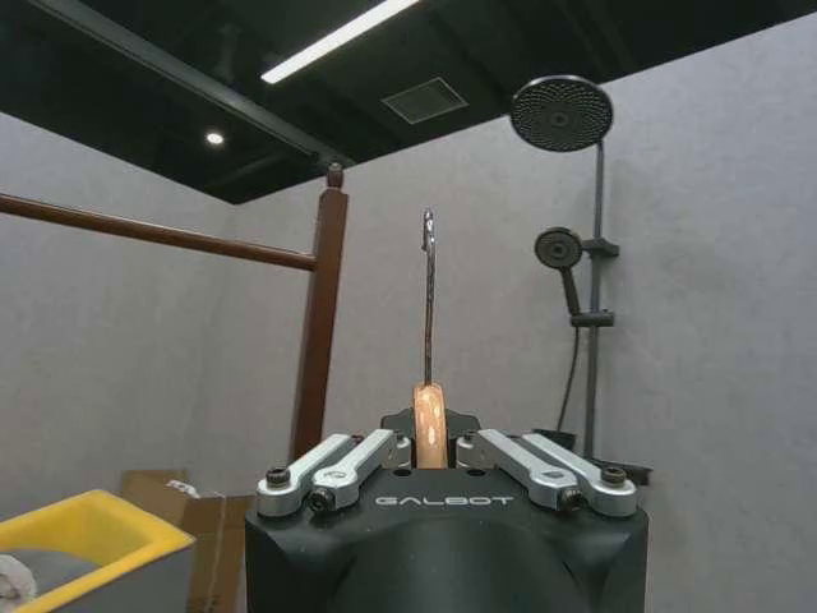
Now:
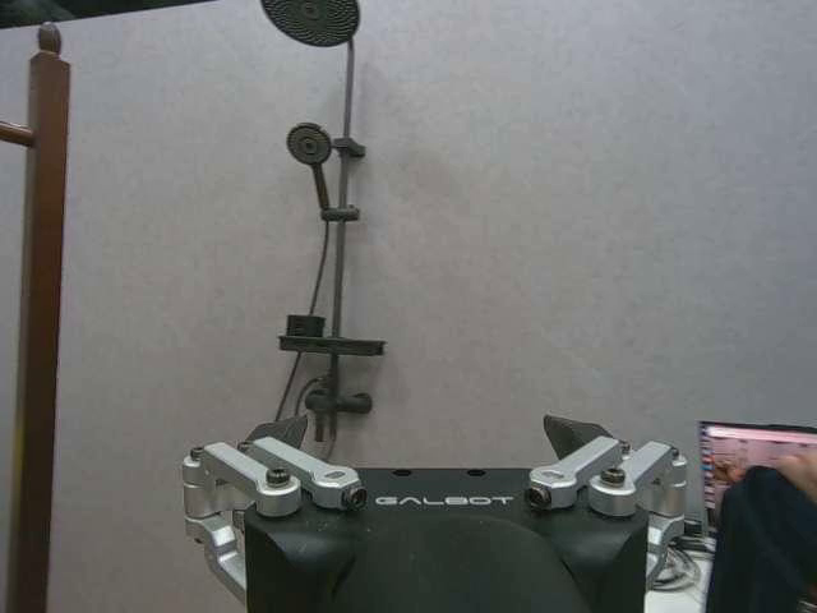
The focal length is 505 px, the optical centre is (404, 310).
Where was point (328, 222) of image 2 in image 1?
[579, 328]
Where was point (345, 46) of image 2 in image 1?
[594, 148]
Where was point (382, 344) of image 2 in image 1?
[647, 472]
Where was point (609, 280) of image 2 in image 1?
out of view
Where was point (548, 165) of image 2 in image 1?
out of view
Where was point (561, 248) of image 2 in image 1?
out of view
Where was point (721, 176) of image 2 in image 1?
out of view
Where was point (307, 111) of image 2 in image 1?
[554, 216]
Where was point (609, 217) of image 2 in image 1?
out of view
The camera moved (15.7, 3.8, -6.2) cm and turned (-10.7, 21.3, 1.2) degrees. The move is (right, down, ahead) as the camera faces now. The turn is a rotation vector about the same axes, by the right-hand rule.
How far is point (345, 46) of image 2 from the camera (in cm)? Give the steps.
Match in image 1: (594, 148)
Lens distortion: small
Without the rotation = (594, 148) rotated by (10.7, -21.3, -1.2) degrees = (400, 48)
Shift in x = 400 - 345 = 55 px
Pixels from centre = 400 - 404 = -4 px
Depth = (focal length * move right - pixels from centre * move ahead) / shift = (505 * 15.7 - (-4) * (-6.2)) / 55 = (7928.5 - 24.8) / 55 = 7903.7 / 55 = 143.7 cm
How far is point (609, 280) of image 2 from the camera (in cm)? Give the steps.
Match in image 1: out of view, so can't triangulate
Estimated depth ~ 126.4 cm
